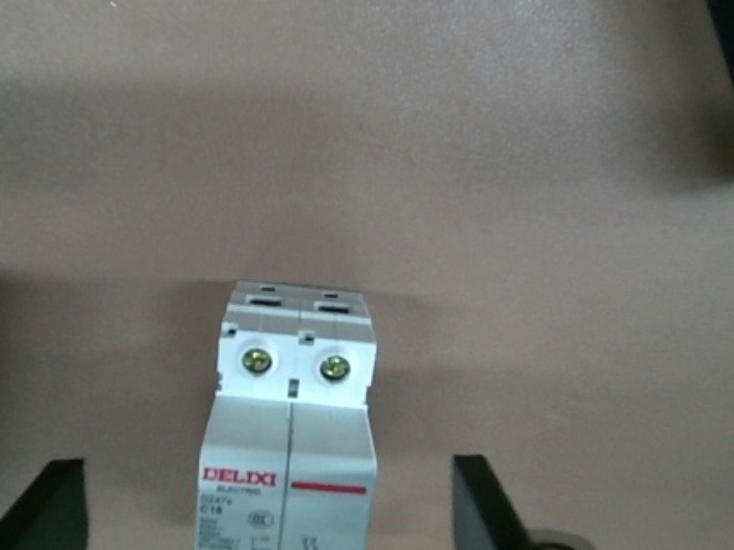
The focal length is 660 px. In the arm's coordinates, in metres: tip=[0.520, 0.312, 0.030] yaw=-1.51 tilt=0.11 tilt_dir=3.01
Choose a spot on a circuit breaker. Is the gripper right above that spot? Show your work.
Circuit breaker: at (285, 460)
Where the gripper would land: (268, 472)
Gap right in the image ≈ 0.006 m
Gap up in the image ≈ 0.020 m
Image right, in the arm's axes = (cos(yaw), sin(yaw)) = (cos(-1.51), sin(-1.51)) = (0.061, -0.998)
Image up, in the arm's axes = (-sin(yaw), cos(yaw)) = (0.998, 0.061)
Move = gap right × image right + gap up × image up = 0.006 × (0.061, -0.998) + 0.020 × (0.998, 0.061) = (0.020, -0.005) m
New position = tip + move = (0.520, 0.312) + (0.020, -0.005) = (0.540, 0.307) m
Distance to move = √(0.020² + (-0.005)²) = 0.021 m
Lined up (within 0.02 m)? 0.021 ≥ 0.02, so no
